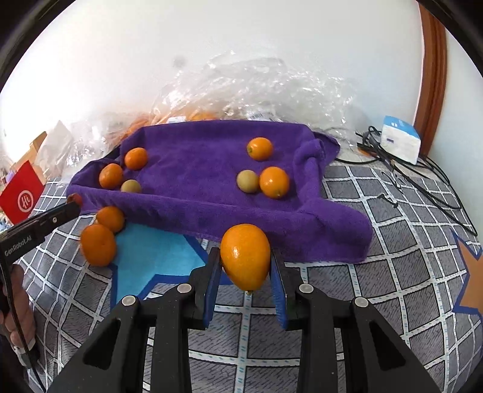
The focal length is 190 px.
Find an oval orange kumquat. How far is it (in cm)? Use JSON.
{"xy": [245, 255], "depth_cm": 10.2}
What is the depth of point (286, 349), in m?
0.093
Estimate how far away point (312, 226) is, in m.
0.129
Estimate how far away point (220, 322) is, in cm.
11.0
